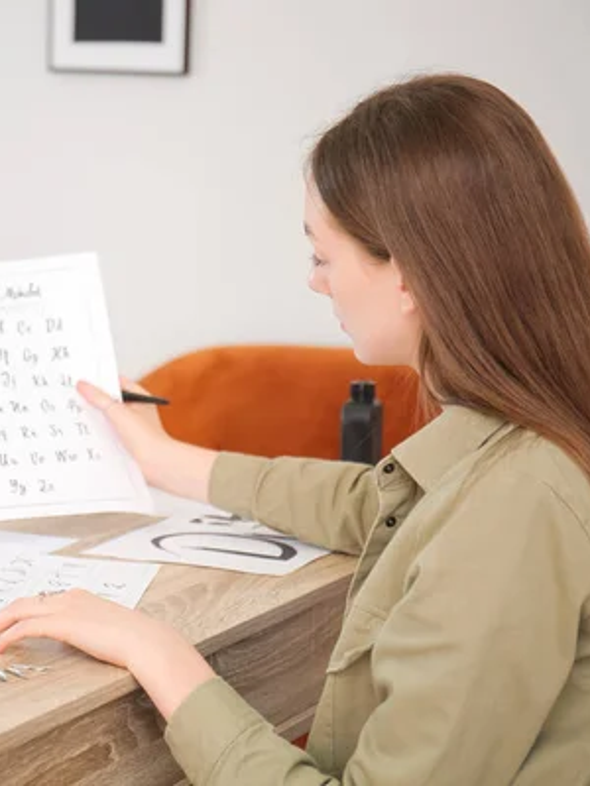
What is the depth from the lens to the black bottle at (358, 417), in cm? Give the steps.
Opposite edges: (362, 380), (362, 463)
Actual size parallel to the image plane ~ 13.1 cm
Size in the image = 463 - 380 = 83 px
Focal length ~ 1660 px
Depth = focal length * actual size / size in the image = 1660 * 13.1 / 83 = 262.0 cm
